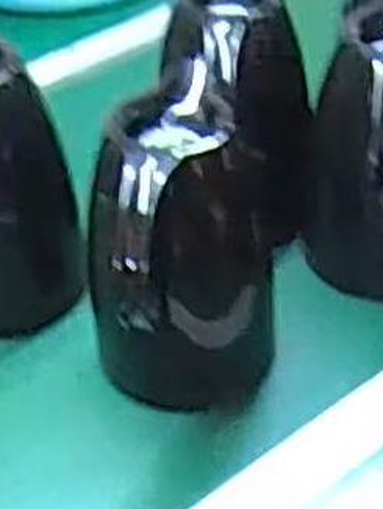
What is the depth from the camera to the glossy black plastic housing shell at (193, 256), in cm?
71.4
